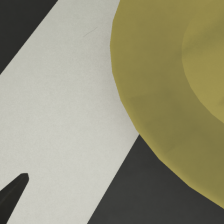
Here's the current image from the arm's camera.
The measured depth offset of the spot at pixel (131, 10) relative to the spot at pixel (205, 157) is 4 cm.
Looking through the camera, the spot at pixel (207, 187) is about 12 cm away.
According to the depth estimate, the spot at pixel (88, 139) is 16 cm from the camera.
